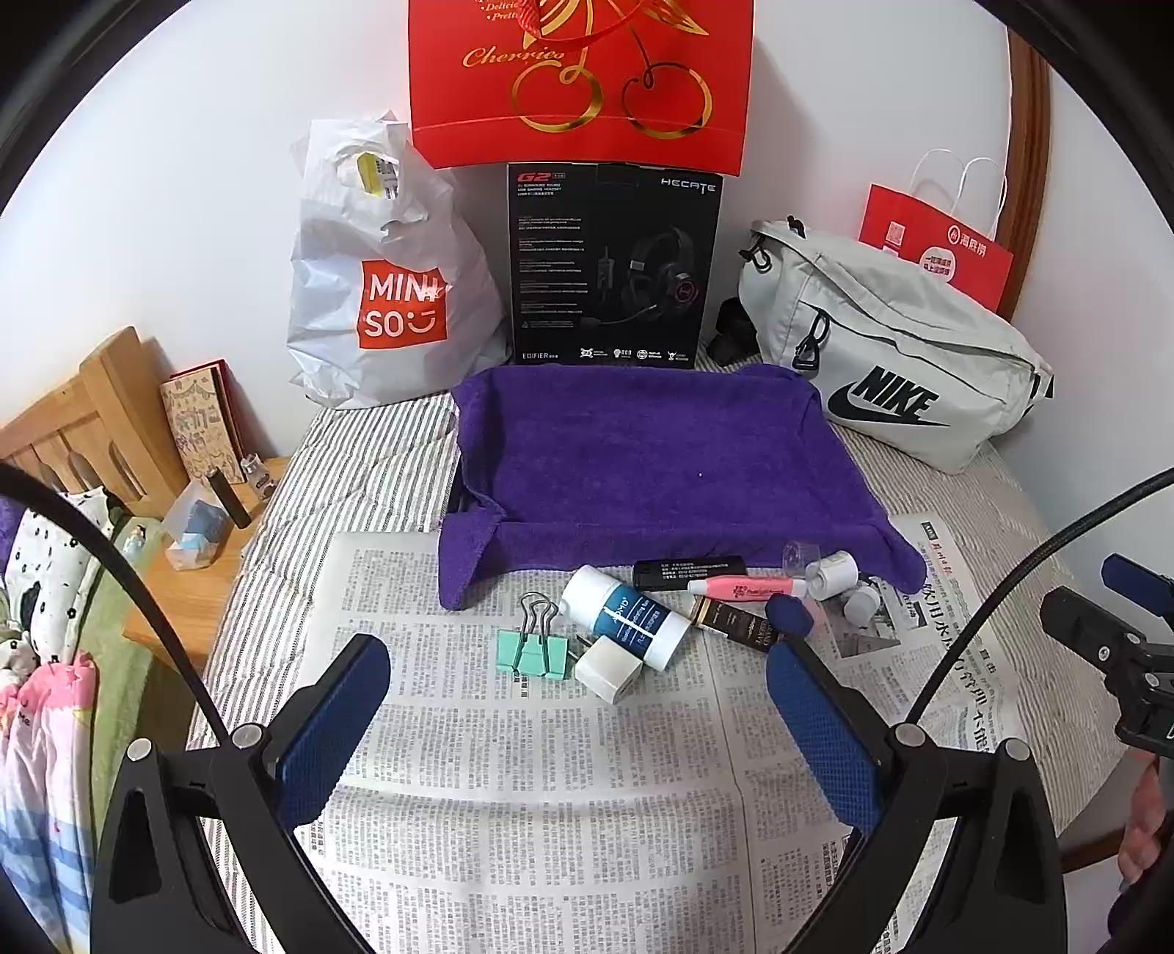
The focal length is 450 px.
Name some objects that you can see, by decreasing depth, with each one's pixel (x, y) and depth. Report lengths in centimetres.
black headset box: [610, 263], 40.7 cm
purple towel: [563, 467], 37.5 cm
white Nike bag: [895, 354], 36.0 cm
white plastic bag: [395, 298], 34.7 cm
pink marker: [731, 588], 28.5 cm
white plastic bottle: [836, 574], 27.9 cm
white plastic bottle: [601, 603], 25.8 cm
green binder clip: [532, 651], 25.6 cm
white power adapter: [607, 668], 23.8 cm
newspaper: [480, 808], 19.8 cm

